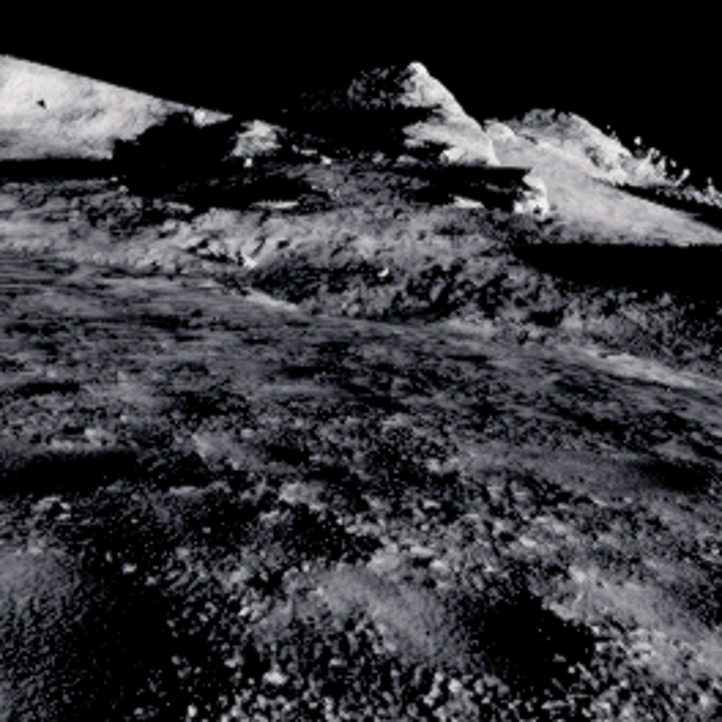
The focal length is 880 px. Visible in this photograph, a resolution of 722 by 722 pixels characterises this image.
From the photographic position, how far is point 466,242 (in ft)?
140

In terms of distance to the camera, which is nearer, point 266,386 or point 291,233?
point 266,386

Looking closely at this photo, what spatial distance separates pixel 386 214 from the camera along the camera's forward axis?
47204mm

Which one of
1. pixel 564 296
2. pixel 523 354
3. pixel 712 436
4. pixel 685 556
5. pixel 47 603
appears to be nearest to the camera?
pixel 47 603

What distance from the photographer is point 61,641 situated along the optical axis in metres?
1.84

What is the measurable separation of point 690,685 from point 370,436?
345 cm

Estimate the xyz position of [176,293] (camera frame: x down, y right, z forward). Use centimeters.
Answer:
(-142, -408, 1880)

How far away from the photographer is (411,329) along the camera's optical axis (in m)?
20.6

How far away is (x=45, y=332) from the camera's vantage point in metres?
9.00

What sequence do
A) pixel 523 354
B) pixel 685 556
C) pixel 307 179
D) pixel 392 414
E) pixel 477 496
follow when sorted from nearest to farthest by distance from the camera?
pixel 685 556 → pixel 477 496 → pixel 392 414 → pixel 523 354 → pixel 307 179

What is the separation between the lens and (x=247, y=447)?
465 centimetres

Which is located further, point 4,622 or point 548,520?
point 548,520

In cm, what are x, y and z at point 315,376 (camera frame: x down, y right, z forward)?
(17, -50, 891)

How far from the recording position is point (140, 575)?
7.88 ft

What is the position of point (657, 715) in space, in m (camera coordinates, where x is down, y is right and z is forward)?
(0.83, 0.68, 2.10)

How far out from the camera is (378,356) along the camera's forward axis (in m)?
11.9

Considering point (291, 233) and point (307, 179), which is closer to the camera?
point (291, 233)

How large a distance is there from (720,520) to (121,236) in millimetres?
29167

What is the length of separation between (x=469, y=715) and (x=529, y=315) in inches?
1055

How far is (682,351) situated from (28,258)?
1833cm

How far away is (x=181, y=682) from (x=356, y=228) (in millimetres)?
40417

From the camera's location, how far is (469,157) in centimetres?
6651

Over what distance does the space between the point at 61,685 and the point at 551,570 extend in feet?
6.63
